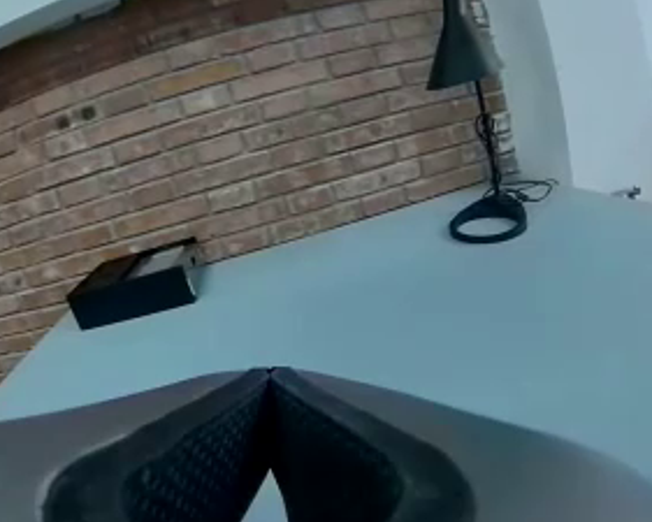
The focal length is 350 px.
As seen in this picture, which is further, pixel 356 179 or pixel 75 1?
pixel 356 179

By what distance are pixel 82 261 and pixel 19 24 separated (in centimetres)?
57.9

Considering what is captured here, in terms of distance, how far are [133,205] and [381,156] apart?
2.016 feet

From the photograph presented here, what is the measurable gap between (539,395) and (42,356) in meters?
0.759

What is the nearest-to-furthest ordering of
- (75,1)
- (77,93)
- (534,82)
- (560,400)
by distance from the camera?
(560,400) → (75,1) → (77,93) → (534,82)

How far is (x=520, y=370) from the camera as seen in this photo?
0.346 m

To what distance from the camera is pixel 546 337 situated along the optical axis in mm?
374

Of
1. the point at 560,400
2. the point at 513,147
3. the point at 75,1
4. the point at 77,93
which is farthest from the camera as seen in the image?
the point at 513,147

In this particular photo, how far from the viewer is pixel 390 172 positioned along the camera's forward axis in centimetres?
85.3

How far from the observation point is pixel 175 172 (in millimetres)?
739

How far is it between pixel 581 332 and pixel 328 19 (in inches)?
30.40

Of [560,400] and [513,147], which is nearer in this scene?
[560,400]

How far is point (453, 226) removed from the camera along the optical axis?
0.672m

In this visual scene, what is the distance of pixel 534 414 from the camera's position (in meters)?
0.295

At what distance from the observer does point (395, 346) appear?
43.0cm

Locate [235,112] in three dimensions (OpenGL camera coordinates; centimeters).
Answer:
(-20.1, 33.4, -72.4)

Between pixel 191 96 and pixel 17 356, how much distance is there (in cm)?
90.3

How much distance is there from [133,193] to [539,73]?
3.314ft

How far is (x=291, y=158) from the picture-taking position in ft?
2.584

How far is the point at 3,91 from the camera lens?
1.861ft

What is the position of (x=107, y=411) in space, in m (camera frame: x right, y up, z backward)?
(-0.051, -0.039, -0.074)

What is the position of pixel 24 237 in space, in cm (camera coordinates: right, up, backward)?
(-76.0, 3.0, -69.9)

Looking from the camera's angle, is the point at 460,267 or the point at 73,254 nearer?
the point at 460,267
